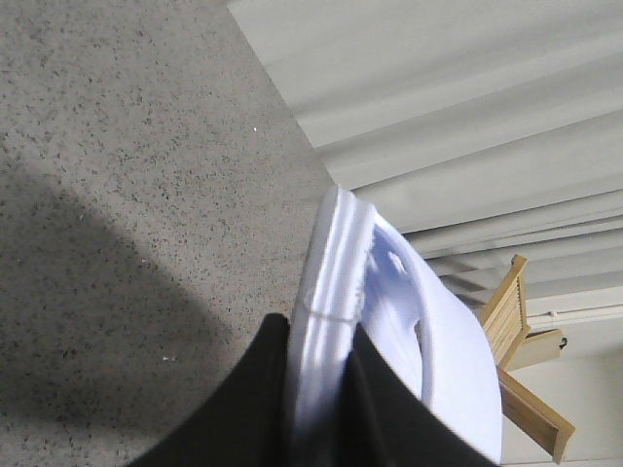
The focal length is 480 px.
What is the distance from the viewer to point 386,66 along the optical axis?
592 mm

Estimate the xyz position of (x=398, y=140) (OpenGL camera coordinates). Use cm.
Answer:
(12.6, 10.8, -70.1)

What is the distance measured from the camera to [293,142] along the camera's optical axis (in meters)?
0.62

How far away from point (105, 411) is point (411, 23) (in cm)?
48.5

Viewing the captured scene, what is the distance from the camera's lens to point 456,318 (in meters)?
0.15

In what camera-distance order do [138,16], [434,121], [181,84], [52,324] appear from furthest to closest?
[434,121]
[181,84]
[138,16]
[52,324]

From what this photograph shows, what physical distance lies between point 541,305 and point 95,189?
49.75 inches

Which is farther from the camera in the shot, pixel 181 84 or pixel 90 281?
pixel 181 84

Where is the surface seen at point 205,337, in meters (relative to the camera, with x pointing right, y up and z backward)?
(-0.076, -0.088, -0.345)

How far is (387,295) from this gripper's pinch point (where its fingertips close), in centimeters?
5.0

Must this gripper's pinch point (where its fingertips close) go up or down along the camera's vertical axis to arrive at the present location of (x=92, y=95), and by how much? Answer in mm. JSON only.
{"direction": "up", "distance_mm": 103}

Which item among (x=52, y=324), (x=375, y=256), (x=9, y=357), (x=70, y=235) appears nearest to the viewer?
(x=375, y=256)

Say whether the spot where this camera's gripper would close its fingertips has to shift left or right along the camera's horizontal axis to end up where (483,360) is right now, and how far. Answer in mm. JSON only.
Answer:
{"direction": "right", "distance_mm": 57}

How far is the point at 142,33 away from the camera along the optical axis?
34.6 cm

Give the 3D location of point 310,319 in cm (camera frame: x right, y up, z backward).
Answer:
(0.0, -2.0, -9.2)

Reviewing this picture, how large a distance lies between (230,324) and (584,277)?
1.04 meters

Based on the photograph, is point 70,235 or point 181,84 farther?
point 181,84

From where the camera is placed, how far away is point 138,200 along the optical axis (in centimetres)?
30.6

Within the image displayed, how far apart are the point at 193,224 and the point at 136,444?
0.15 m

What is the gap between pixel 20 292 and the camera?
217mm

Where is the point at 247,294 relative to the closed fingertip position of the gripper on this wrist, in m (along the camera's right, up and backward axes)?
(-0.056, -0.037, -0.302)

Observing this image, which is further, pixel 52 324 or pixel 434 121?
pixel 434 121

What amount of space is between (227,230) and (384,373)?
33.0 cm

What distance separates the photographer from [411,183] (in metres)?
0.81

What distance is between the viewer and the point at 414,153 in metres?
0.71

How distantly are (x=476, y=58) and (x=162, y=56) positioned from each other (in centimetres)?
37.9

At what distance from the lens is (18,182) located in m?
0.23
